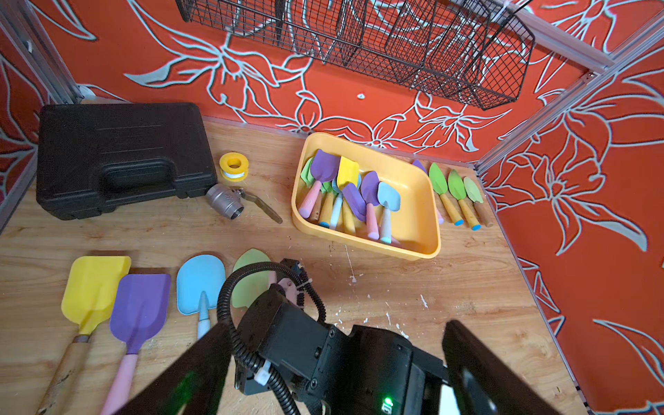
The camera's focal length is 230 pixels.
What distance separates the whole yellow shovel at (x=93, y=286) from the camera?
~0.341 m

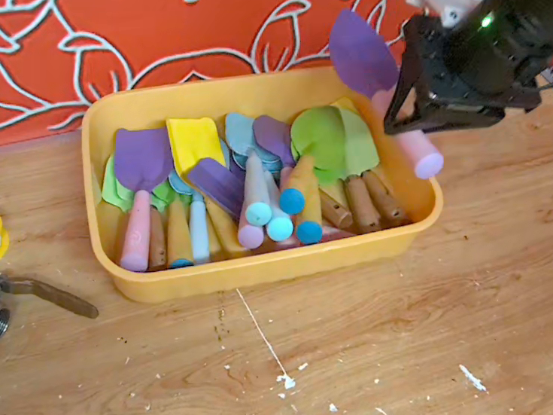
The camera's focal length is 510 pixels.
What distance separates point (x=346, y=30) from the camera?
~0.543 m

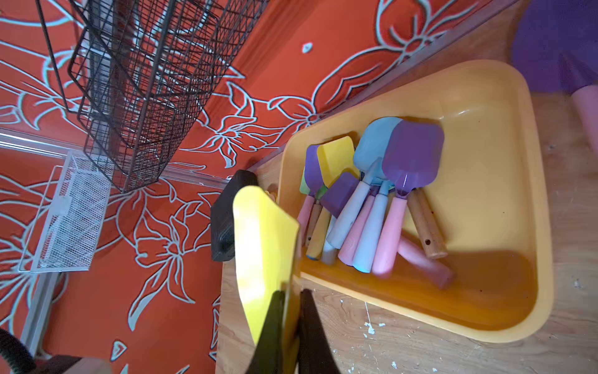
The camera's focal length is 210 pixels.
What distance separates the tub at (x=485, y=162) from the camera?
~0.245 m

